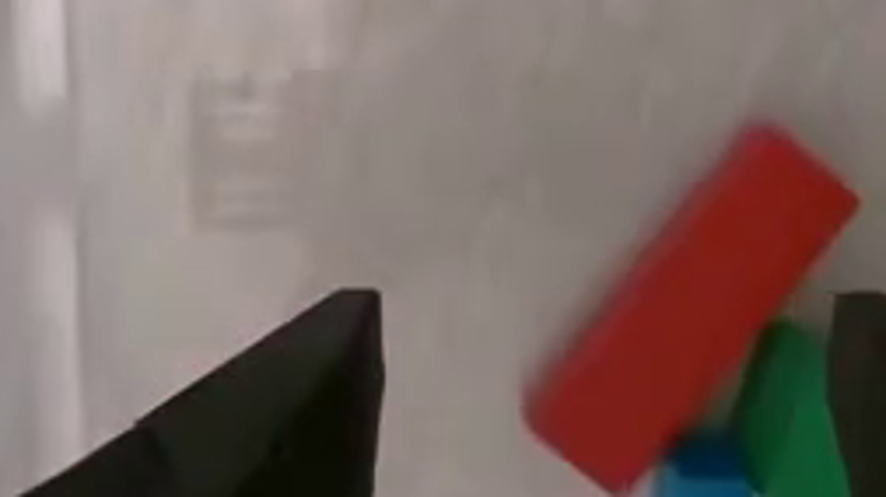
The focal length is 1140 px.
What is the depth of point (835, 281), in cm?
23.2
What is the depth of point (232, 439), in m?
0.075
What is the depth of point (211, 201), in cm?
22.5
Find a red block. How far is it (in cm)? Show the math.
Pixel: (625, 390)
Endpoints: (569, 460), (812, 157)
Size in the image = √((812 − 569)² + (460 − 157)²) = 388 px
True size ≈ 7.3 cm
Depth = focal length × true size / size in the image = 1140 × 7.3 / 388 = 21.4 cm
